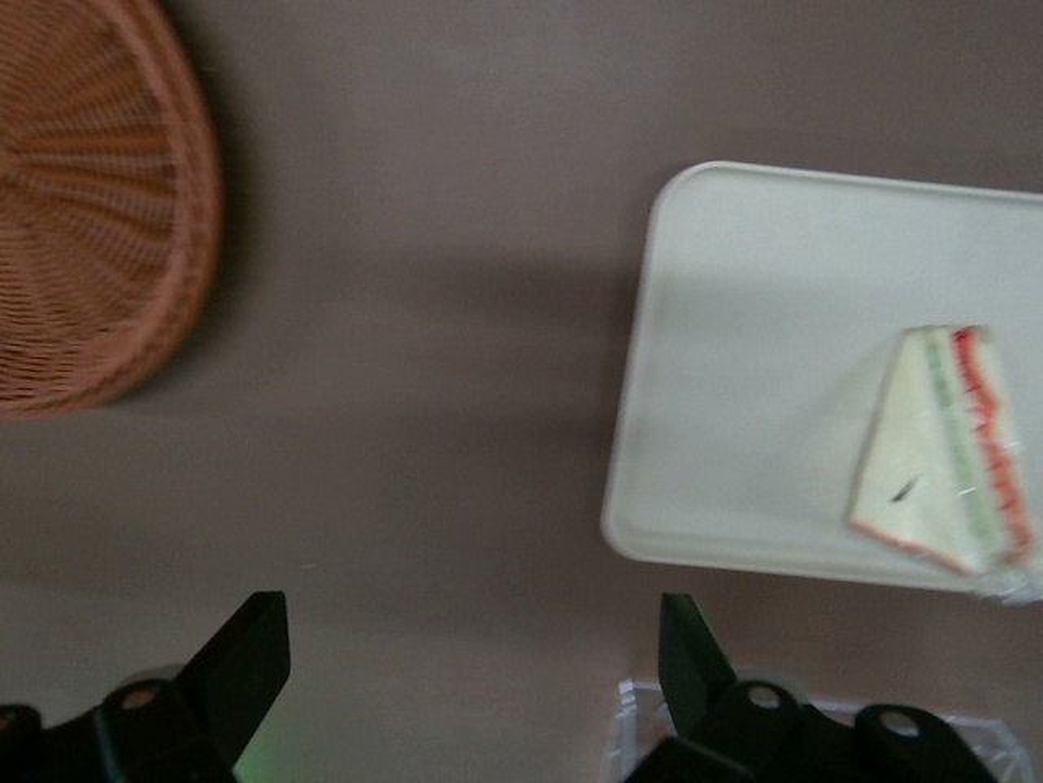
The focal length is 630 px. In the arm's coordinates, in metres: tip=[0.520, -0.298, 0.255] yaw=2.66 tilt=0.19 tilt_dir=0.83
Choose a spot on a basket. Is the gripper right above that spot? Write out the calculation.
Basket: at (82, 212)
Where the gripper would land: (523, 344)
Error right in the picture: about -0.260 m
Error up in the picture: about 0.085 m
Picture right, in the arm's axes = (cos(yaw), sin(yaw)) = (cos(2.66), sin(2.66)) = (-0.886, 0.463)
Picture up, in the arm's axes = (-sin(yaw), cos(yaw)) = (-0.463, -0.886)
Move = error right * picture right + error up * picture up = -0.260 * (-0.886, 0.463) + 0.085 * (-0.463, -0.886) = (0.191, -0.196) m
New position = tip + move = (0.520, -0.298) + (0.191, -0.196) = (0.711, -0.494) m
Length of the move = sqrt(0.191^2 + (-0.196)^2) = 0.274 m
Lined up (within 0.02 m)? 0.274 >= 0.02, so no
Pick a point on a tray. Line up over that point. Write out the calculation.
Tray: at (748, 327)
Where the gripper would land: (523, 344)
Error right in the picture: about 0.141 m
Error up in the picture: about 0.011 m
Picture right, in the arm's axes = (cos(yaw), sin(yaw)) = (cos(2.66), sin(2.66)) = (-0.886, 0.463)
Picture up, in the arm's axes = (-sin(yaw), cos(yaw)) = (-0.463, -0.886)
Move = error right * picture right + error up * picture up = 0.141 * (-0.886, 0.463) + 0.011 * (-0.463, -0.886) = (-0.130, 0.056) m
New position = tip + move = (0.520, -0.298) + (-0.130, 0.056) = (0.390, -0.242) m
Length of the move = sqrt((-0.130)^2 + 0.056^2) = 0.142 m
Lined up to begin with (within 0.02 m)? 0.142 >= 0.02, so no
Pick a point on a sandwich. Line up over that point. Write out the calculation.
Sandwich: at (946, 457)
Where the gripper would land: (523, 344)
Error right in the picture: about 0.242 m
Error up in the picture: about -0.051 m
Picture right, in the arm's axes = (cos(yaw), sin(yaw)) = (cos(2.66), sin(2.66)) = (-0.886, 0.463)
Picture up, in the arm's axes = (-sin(yaw), cos(yaw)) = (-0.463, -0.886)
Move = error right * picture right + error up * picture up = 0.242 * (-0.886, 0.463) + (-0.051) * (-0.463, -0.886) = (-0.191, 0.157) m
New position = tip + move = (0.520, -0.298) + (-0.191, 0.157) = (0.329, -0.141) m
Length of the move = sqrt((-0.191)^2 + 0.157^2) = 0.247 m
Lined up to begin with (within 0.02 m)? 0.247 >= 0.02, so no
